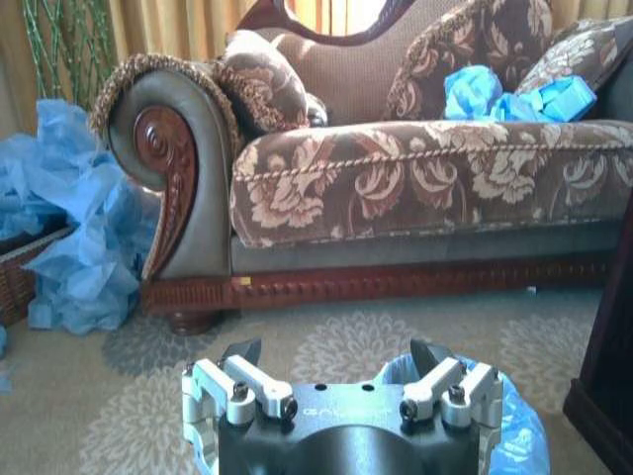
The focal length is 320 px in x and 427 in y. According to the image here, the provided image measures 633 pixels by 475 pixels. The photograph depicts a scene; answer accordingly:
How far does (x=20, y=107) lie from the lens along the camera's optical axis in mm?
1801

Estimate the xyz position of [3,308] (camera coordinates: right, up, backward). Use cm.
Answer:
(-101.3, -16.2, -102.0)

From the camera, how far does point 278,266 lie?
0.983 m

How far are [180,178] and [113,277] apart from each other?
1.267 ft

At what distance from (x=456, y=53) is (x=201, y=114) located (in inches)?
44.91

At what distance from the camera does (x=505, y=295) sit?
1195 millimetres

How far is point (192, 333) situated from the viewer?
1028 mm

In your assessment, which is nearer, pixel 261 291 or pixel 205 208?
pixel 205 208

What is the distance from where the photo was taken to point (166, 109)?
83.2cm

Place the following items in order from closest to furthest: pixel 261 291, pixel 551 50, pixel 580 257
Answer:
pixel 261 291
pixel 580 257
pixel 551 50

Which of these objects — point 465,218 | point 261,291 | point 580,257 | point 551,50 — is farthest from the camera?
point 551,50

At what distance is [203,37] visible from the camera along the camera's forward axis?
1.923 metres

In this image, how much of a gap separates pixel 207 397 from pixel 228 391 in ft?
0.099

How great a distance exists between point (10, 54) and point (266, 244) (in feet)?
6.289

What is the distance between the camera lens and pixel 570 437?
28.87 inches

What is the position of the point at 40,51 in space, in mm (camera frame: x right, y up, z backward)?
(-1452, 729, -1654)

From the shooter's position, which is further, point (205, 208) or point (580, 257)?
point (580, 257)

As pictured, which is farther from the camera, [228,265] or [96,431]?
[228,265]

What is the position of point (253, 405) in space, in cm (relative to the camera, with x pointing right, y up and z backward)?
(-2.9, -5.2, -13.6)

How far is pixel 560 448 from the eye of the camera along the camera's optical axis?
2.341ft

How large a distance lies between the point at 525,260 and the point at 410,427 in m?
1.136

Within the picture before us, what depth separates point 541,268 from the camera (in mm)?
1065

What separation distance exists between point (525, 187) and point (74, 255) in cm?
137.7
